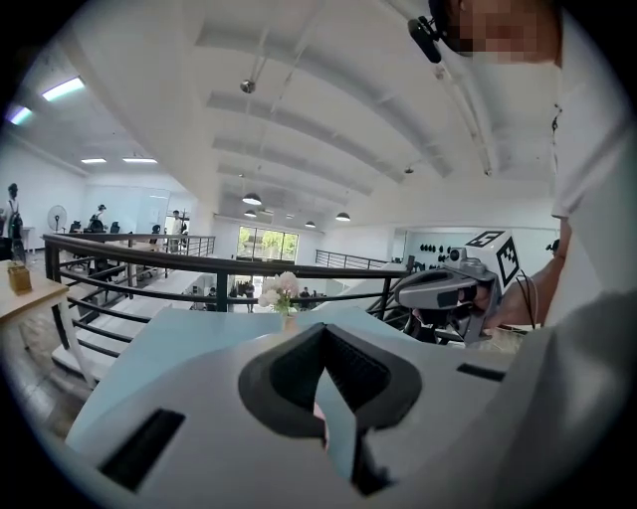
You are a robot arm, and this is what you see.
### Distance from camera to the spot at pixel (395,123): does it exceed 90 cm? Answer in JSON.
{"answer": true}

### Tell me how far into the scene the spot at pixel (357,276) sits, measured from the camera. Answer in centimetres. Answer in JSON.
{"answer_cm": 119.9}

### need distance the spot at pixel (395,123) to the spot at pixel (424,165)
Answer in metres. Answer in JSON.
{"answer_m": 1.828}

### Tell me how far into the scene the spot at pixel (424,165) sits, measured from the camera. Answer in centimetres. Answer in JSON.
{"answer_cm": 325.1}

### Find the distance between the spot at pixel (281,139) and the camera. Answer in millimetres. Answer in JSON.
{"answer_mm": 3224}

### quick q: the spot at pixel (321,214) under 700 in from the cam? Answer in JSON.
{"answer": true}

